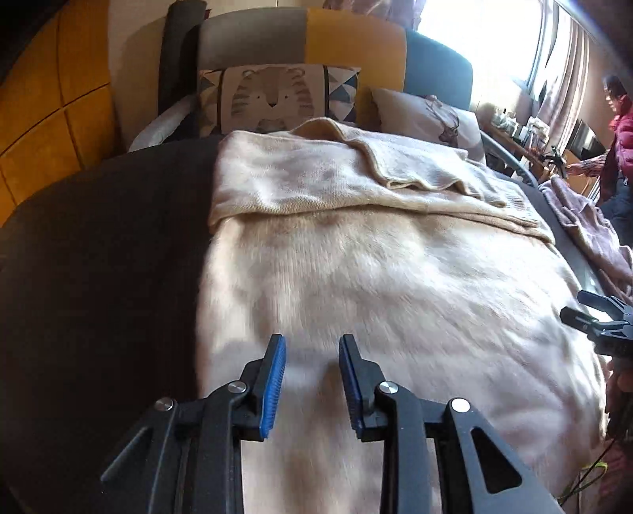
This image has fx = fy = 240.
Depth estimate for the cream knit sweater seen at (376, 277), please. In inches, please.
The camera is separated from the cream knit sweater seen at (376, 277) by 6.2 in.
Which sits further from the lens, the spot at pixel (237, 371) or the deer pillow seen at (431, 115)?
Of the deer pillow seen at (431, 115) and the spot at pixel (237, 371), the camera is farther from the deer pillow seen at (431, 115).
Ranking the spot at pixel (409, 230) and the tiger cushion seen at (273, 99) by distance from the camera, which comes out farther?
For the spot at pixel (409, 230) versus the tiger cushion seen at (273, 99), the deeper object is the tiger cushion seen at (273, 99).
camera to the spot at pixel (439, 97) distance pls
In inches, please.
The spot at pixel (439, 97) is at a depth of 27.1 in.
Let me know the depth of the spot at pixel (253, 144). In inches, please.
The spot at pixel (253, 144) sits 9.3 in from the camera.
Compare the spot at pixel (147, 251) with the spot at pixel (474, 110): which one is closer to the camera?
Comparing the spot at pixel (147, 251) with the spot at pixel (474, 110), the nearer to the camera is the spot at pixel (147, 251).
